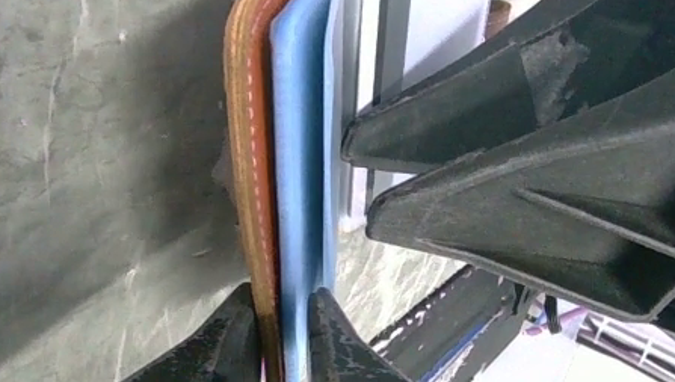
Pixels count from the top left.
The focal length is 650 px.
Question: Length of the straight line joining the surface at (618, 254) and the surface at (177, 59)?
Answer: ~12.5 cm

Question: How far apart are the surface at (428, 351) and the surface at (284, 178) in real space, point to point?
Answer: ~25.5 cm

Question: depth check: the surface at (618, 254) vs the surface at (284, 178), which is farther
Answer: The surface at (618, 254)

Question: Give me the depth of the surface at (177, 59).
Answer: ~14.0 cm

Question: Estimate how far from the lens the surface at (428, 351) is.
Answer: ~35.8 cm

